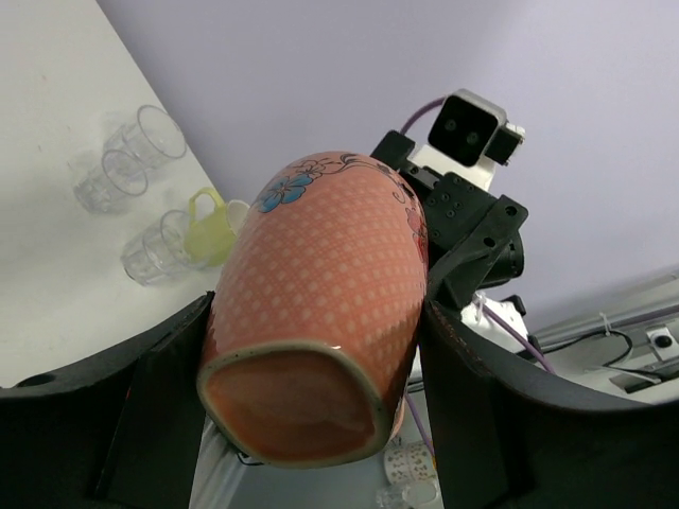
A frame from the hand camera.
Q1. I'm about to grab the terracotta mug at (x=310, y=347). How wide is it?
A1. About 0.063 m, judging by the image.

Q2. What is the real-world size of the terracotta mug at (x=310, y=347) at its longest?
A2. 0.114 m end to end.

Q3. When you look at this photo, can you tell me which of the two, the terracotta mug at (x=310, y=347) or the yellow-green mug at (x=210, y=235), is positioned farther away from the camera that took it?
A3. The yellow-green mug is more distant.

